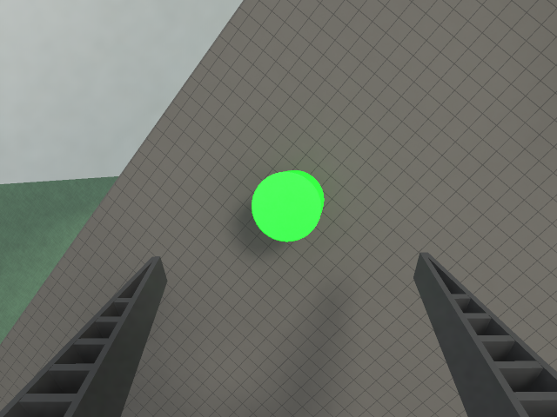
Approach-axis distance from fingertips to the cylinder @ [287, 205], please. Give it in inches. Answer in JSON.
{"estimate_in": 1.1}
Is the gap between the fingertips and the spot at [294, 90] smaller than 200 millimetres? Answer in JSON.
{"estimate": true}
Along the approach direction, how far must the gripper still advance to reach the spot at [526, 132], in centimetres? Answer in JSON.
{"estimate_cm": 5.3}
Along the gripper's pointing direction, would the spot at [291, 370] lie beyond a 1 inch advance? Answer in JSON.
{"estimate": false}
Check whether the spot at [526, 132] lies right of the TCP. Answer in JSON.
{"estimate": true}
